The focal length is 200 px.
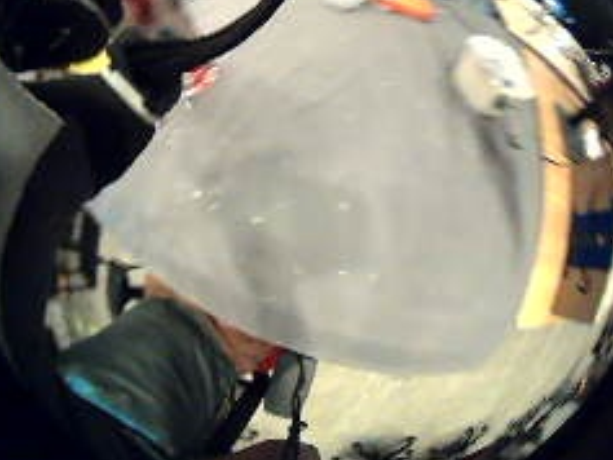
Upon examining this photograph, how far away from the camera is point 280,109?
11.94 inches

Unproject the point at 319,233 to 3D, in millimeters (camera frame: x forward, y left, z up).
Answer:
(284, -18, -6)

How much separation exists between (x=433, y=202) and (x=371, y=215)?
99 millimetres

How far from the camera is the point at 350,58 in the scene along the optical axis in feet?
0.953

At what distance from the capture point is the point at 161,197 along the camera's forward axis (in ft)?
1.099

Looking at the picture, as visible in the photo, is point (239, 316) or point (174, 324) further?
point (174, 324)

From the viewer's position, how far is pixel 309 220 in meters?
0.287

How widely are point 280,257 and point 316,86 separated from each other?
0.299 meters

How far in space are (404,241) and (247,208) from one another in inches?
9.39

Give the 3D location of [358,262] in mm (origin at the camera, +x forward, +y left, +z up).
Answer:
(278, -71, -46)

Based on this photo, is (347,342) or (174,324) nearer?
(347,342)

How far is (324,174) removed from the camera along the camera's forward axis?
0.944 ft

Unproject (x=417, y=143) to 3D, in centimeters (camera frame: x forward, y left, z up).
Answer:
(27.1, -17.9, 13.0)

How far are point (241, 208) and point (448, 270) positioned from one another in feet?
1.075

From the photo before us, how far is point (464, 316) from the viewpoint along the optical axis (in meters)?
0.256

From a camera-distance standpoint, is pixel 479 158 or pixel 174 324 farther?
pixel 174 324

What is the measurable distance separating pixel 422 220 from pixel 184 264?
385 millimetres

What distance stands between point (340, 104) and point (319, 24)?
266 millimetres

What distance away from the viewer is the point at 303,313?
0.283 m

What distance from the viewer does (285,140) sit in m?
0.299

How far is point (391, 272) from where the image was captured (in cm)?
27.2
